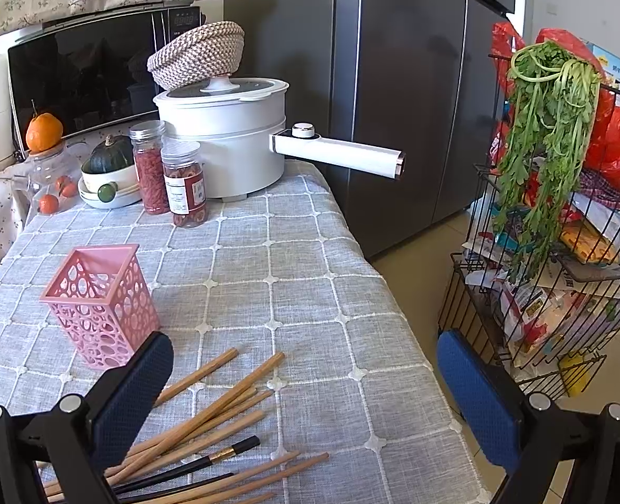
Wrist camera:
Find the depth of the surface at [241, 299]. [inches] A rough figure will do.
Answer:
Approximately 14 inches.
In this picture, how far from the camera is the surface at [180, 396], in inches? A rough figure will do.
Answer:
Approximately 10 inches.
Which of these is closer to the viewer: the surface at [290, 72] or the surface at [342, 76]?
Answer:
The surface at [342, 76].
